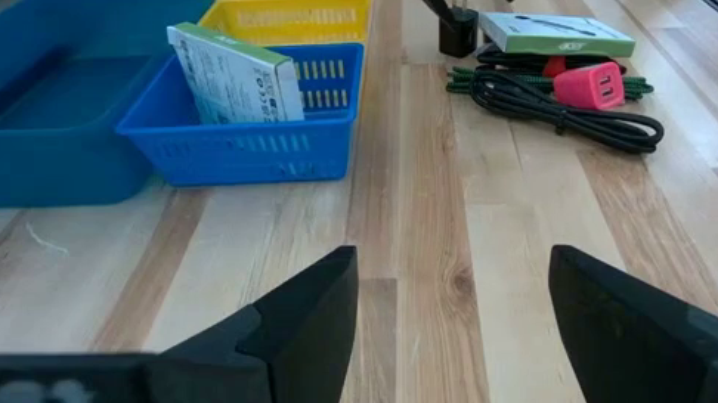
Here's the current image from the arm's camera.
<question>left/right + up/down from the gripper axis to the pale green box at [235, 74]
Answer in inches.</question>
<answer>5.2 to the left; 0.6 up</answer>
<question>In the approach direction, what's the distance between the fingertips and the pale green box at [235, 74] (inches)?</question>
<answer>9.0</answer>
